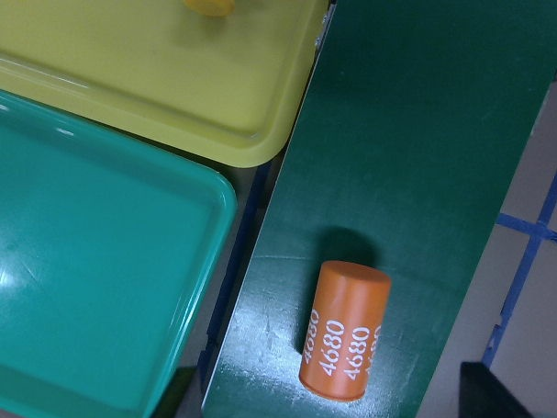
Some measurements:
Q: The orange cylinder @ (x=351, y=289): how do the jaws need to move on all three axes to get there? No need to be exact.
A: right by 2 cm, up by 1 cm, forward by 10 cm
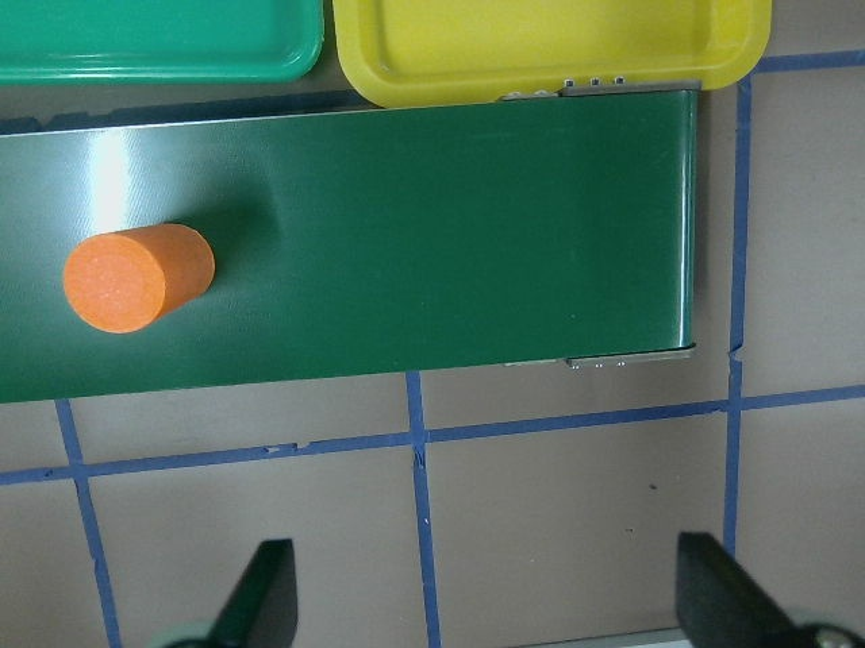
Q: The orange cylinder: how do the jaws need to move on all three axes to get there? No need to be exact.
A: left by 15 cm, up by 7 cm, forward by 12 cm
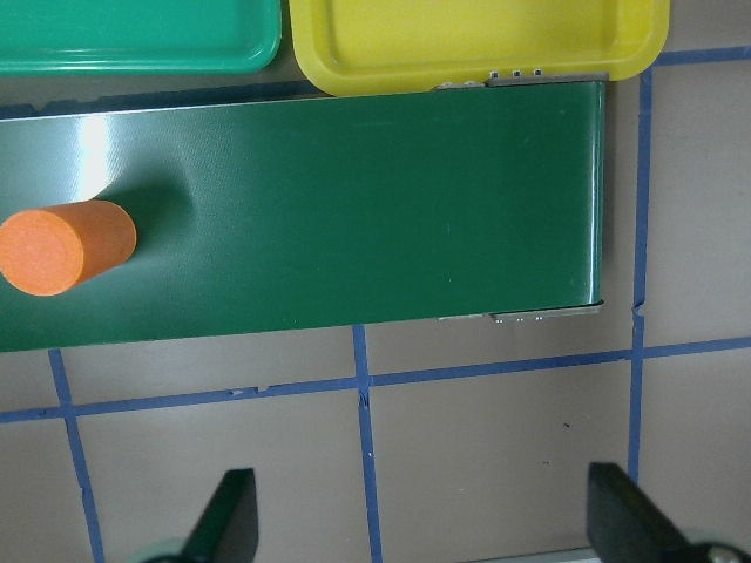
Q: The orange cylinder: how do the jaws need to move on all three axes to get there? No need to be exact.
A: left by 18 cm, up by 6 cm, forward by 12 cm
